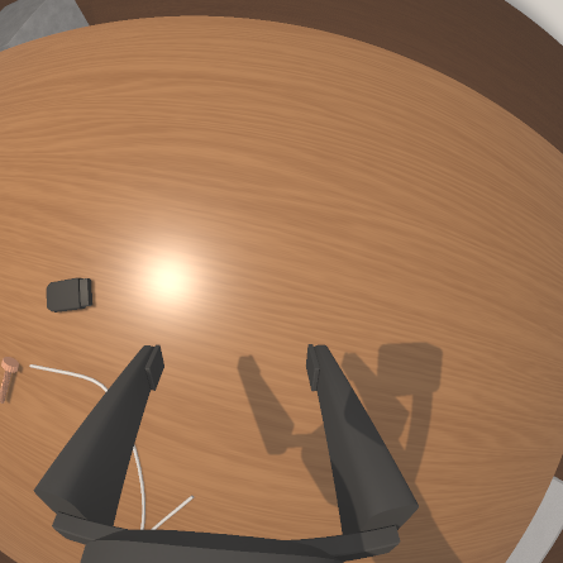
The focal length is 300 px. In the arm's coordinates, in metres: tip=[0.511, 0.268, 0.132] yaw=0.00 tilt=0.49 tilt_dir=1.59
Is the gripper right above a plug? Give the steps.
Plug: pixel (68, 295)
Spot straight below the gripper: (243, 337)
Error right in the image ≈ -0.154 m
Error up in the image ≈ 0.035 m
Image right, in the arm's axes = (cos(yaw), sin(yaw)) = (cos(0.00), sin(0.00)) = (1.000, 0.000)
Image up, in the arm's axes = (-sin(yaw), cos(yaw)) = (0.000, 1.000)
Move = error right × image right + error up × image up = -0.154 × (1.000, 0.000) + 0.035 × (0.000, 1.000) = (-0.154, 0.035) m
Goal = tip + move = (0.511, 0.268) + (-0.154, 0.035) = (0.357, 0.303) m
Length of the move = √((-0.154)² + 0.035²) = 0.158 m
Lined up (within 0.02 m)? 0.158 ≥ 0.02, so no
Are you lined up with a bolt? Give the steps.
Bolt: pixel (9, 367)
Spot straight below the gripper: (243, 337)
Error right in the image ≈ -0.234 m
Error up in the image ≈ -0.035 m
Image right, in the arm's axes = (cos(yaw), sin(yaw)) = (cos(0.00), sin(0.00)) = (1.000, 0.000)
Image up, in the arm's axes = (-sin(yaw), cos(yaw)) = (0.000, 1.000)
Move = error right × image right + error up × image up = -0.234 × (1.000, 0.000) + (-0.035) × (0.000, 1.000) = (-0.234, -0.035) m
Goal = tip + move = (0.511, 0.268) + (-0.234, -0.035) = (0.277, 0.233) m
Length of the move = √((-0.234)² + (-0.035)²) = 0.237 m
Lined up (within 0.02 m)? 0.237 ≥ 0.02, so no
